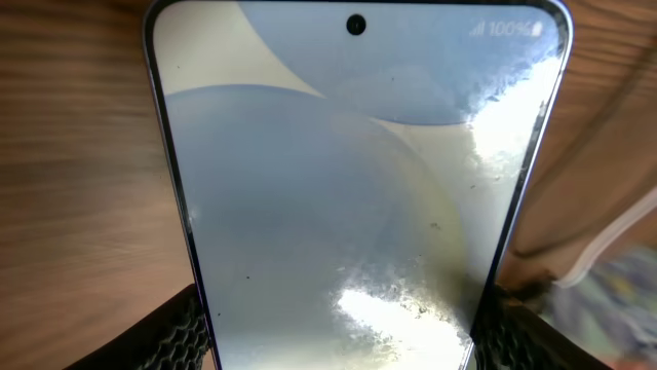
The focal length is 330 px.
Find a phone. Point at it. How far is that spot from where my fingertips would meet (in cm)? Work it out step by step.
Where the fingertips would meet: pixel (326, 303), depth ≈ 9.5 cm
Phone: pixel (354, 111), depth ≈ 6.8 cm
Ahead = object depth − fingertip depth = 6.8 − 9.5 = -2.7 cm
Right of the fingertips ≈ 0.6 cm
Down from the fingertips ≈ -4.9 cm
Distance = √(ahead² + right² + down²) = √((-2.7)² + 0.6² + (-4.9)²) = 5.6 cm
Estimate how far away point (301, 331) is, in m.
0.095
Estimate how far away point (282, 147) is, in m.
0.072
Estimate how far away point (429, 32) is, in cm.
6.1
